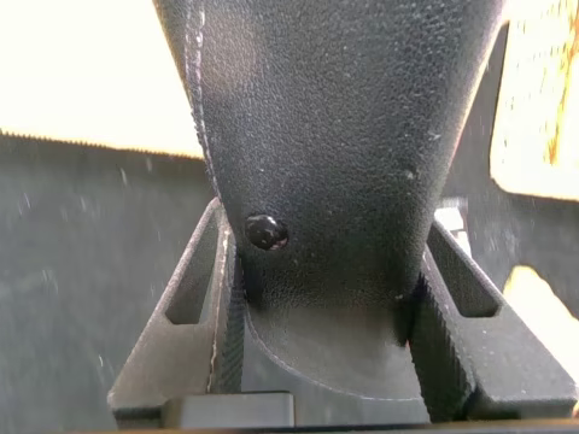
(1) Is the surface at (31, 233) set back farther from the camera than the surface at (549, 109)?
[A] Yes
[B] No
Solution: B
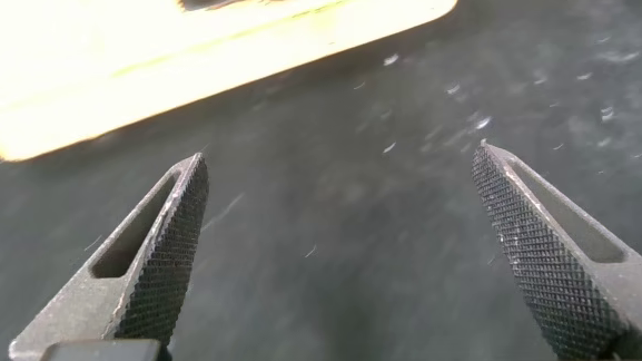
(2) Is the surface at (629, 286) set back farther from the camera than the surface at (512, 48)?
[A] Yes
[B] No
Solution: B
